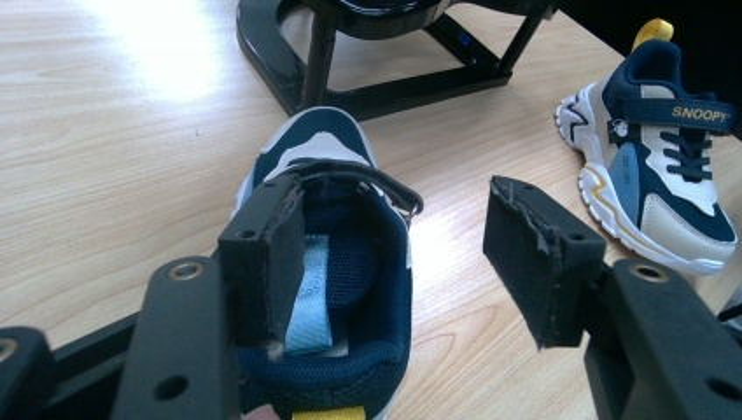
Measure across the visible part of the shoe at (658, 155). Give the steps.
Physical size: about 18.0 cm
Edge pixels: (604, 80), (729, 254)
Size in pixels = sqrt((729 - 604)^2 + (254 - 80)^2) = 214 px
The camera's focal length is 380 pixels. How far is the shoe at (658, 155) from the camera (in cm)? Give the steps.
Depth = focal length * physical size / size in pixels = 380 * 18.0 / 214 = 32.0 cm
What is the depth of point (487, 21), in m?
0.518
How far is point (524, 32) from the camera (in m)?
0.381
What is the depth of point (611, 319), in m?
0.068
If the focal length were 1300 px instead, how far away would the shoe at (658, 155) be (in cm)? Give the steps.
Depth = focal length * physical size / size in pixels = 1300 * 18.0 / 214 = 109.3 cm
